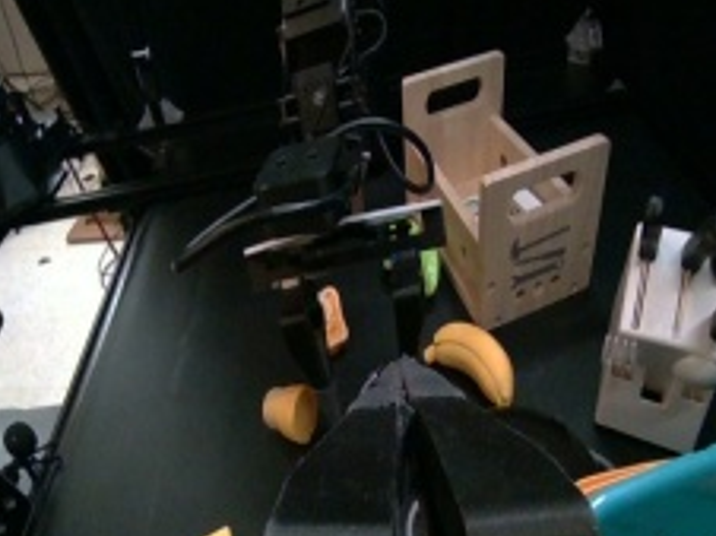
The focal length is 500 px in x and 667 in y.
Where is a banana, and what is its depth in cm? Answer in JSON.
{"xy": [467, 347], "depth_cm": 43.7}
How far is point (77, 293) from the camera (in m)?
1.761
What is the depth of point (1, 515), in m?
0.389
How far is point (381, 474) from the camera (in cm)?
8.7
